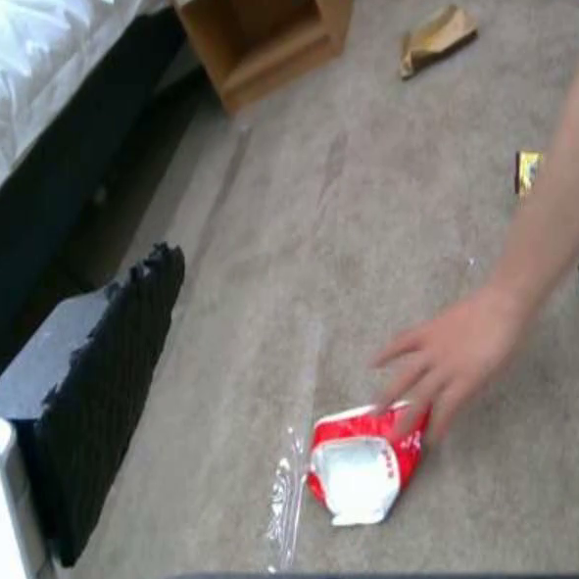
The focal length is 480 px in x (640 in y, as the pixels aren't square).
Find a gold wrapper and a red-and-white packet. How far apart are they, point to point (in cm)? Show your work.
Gold wrapper: at (448, 30), depth: about 102.4 cm
Red-and-white packet: at (360, 471), depth: about 53.1 cm
Gap across the image: about 59.3 cm
Depth gap = 102.4 - 53.1 = 49.3 cm
Total distance = sqrt(gap across the image^2 + depth gap^2) = sqrt(59.3^2 + 49.3^2) = 77.1 cm
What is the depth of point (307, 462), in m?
0.620
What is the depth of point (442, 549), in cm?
48.0
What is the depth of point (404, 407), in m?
0.514
